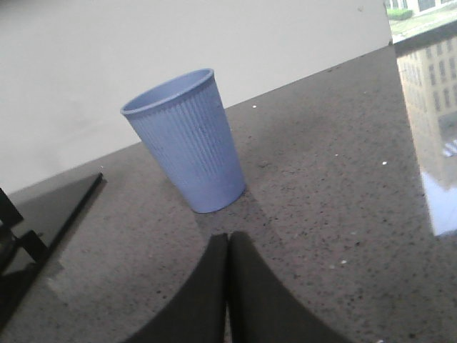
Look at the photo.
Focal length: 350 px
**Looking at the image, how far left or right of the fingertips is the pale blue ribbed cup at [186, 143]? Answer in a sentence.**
My estimate is 3.2 cm to the left.

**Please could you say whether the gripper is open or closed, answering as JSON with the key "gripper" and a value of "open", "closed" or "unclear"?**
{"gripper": "unclear"}

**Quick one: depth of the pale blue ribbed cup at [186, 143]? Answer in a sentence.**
The pale blue ribbed cup at [186, 143] sits about 26.7 cm away.

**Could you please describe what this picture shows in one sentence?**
A blue, tapered cup stands on a speckled dark countertop in front of a pale wall, with a dark object at the left edge, a dark gripper tip at the bottom and a bright reflection on the right.

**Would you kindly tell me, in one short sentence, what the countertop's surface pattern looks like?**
The countertop has a fine, speckled, stone-like pattern.

